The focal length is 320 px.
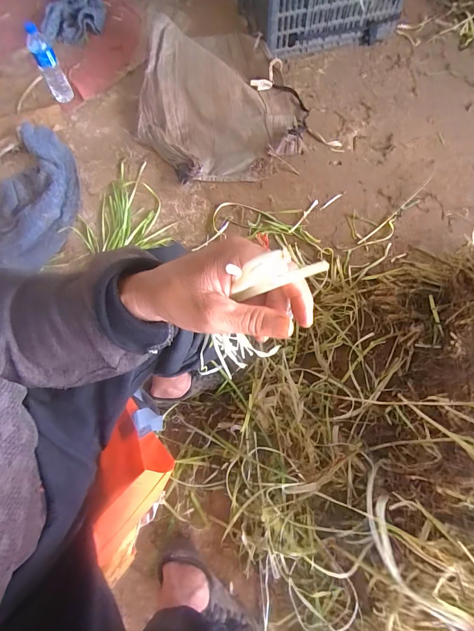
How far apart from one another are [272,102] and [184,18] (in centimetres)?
61.4

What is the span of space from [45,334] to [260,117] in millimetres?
1006

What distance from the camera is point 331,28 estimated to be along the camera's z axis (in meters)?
1.073

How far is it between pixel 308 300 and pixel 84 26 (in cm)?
158.9

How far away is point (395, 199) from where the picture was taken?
0.911 metres

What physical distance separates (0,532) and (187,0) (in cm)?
175.8

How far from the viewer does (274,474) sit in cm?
64.0

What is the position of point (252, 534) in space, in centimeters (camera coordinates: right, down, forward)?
(3.0, 42.0, 63.1)

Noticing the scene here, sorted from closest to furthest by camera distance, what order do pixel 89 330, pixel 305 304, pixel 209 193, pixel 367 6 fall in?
pixel 305 304, pixel 89 330, pixel 209 193, pixel 367 6

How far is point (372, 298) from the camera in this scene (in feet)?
2.636

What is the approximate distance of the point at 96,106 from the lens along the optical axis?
1077 millimetres

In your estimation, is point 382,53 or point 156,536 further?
point 382,53

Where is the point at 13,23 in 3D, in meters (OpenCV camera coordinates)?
(-0.887, -1.161, 1.255)

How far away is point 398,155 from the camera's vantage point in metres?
0.975

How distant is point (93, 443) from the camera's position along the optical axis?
456 millimetres

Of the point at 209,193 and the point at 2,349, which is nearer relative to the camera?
the point at 2,349

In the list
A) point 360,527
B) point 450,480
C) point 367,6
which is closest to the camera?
point 450,480

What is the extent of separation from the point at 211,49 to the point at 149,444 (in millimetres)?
1298

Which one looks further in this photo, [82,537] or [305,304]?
[82,537]

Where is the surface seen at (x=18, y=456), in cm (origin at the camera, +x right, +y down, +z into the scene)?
(-20.7, 13.3, 30.8)

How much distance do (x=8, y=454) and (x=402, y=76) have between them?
1429mm

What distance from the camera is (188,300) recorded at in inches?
8.49

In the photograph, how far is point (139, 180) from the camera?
0.947 metres
